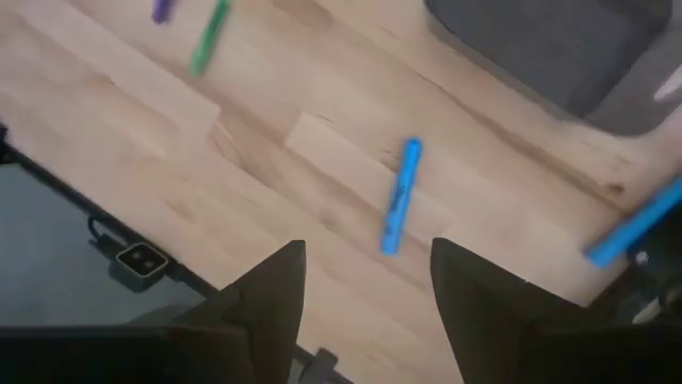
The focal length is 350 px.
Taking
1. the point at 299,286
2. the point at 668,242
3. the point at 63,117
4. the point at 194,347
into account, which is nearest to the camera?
the point at 194,347

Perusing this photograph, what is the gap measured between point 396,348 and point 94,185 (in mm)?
419

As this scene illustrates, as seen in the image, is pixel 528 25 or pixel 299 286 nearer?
pixel 299 286

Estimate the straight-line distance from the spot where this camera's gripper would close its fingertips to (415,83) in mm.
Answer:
266

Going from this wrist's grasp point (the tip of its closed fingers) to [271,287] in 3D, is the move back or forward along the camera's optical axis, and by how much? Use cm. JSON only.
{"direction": "back", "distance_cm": 3.8}

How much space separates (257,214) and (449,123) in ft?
0.75

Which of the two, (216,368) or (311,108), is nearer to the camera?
(216,368)

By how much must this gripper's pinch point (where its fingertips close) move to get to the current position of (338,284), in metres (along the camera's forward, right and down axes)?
(0.287, -0.010, 0.084)

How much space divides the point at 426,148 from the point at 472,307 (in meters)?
0.28

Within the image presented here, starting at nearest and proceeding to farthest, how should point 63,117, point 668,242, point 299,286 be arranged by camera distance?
point 299,286, point 668,242, point 63,117

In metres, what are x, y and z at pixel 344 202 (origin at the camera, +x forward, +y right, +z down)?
(0.373, 0.008, 0.008)

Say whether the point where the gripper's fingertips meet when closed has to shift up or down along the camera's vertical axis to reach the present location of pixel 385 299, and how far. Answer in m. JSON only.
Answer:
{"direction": "down", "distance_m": 0.100}

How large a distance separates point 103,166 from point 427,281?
0.41m

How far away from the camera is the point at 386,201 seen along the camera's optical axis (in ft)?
1.20

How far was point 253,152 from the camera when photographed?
1.245 feet

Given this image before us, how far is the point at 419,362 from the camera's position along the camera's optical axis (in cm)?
39.9

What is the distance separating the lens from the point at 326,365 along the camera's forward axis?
0.41 metres

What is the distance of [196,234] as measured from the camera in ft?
1.36

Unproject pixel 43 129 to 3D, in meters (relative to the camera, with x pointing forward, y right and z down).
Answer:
(0.423, -0.364, -0.080)

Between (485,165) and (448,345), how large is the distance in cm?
20.5

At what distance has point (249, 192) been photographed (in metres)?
0.39

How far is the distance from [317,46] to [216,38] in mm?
108

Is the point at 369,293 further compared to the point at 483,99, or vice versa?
the point at 369,293

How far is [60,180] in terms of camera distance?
1.428ft

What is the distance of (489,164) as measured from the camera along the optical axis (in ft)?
1.11

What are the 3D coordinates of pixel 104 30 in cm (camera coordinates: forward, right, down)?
(38.0, -25.8, -18.2)

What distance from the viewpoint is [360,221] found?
0.37 metres
